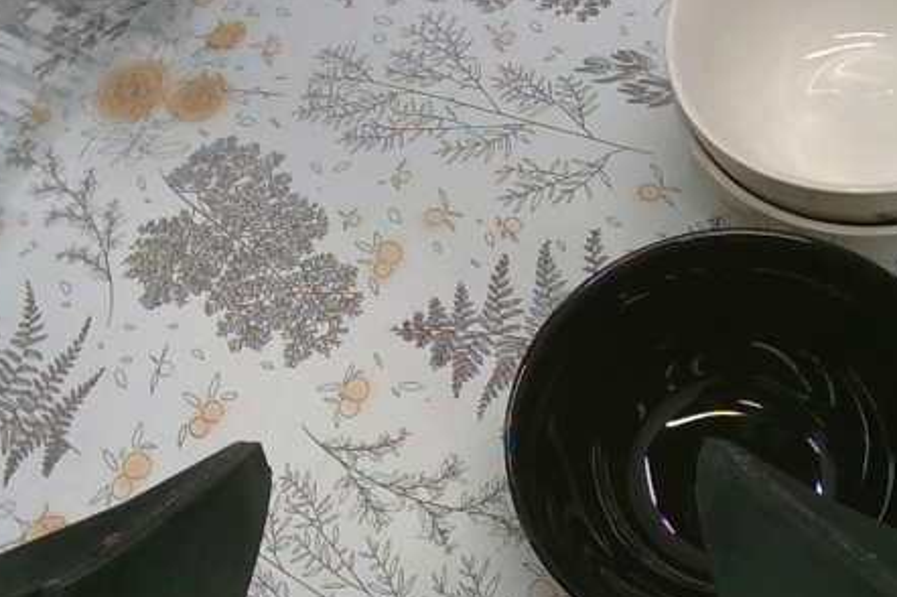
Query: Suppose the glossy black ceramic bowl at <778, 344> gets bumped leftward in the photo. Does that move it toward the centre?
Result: yes
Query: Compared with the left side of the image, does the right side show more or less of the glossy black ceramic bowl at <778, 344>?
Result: more
